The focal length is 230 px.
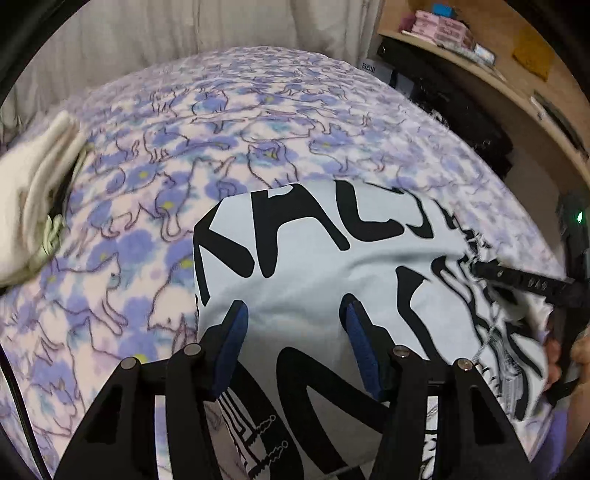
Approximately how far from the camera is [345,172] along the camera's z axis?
273 millimetres

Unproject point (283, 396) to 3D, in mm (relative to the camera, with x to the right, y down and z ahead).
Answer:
(-5, 73, 98)

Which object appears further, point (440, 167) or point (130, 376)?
point (440, 167)

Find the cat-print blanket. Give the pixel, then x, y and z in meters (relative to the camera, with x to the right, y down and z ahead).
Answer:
[155,206], at (-0.147, -0.047, 0.207)

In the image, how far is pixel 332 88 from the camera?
45.2cm

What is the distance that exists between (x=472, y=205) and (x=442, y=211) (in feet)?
0.539

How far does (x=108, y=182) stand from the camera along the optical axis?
21.6 centimetres

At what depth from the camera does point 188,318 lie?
0.155m

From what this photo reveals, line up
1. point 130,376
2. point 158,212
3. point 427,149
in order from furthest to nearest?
point 427,149 > point 158,212 > point 130,376

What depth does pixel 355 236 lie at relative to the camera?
15.5 centimetres

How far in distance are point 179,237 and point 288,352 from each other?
14.8 cm

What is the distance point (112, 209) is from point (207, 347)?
0.755ft

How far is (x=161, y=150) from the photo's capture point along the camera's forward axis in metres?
0.254

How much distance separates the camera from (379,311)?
131 mm

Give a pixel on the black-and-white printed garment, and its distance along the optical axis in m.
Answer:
[317, 264], 0.136 m

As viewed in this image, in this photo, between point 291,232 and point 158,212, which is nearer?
point 291,232

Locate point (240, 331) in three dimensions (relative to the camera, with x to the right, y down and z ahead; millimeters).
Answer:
(-25, 38, 101)

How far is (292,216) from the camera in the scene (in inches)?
5.93

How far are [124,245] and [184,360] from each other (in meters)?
0.175

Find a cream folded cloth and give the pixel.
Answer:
[36, 191]
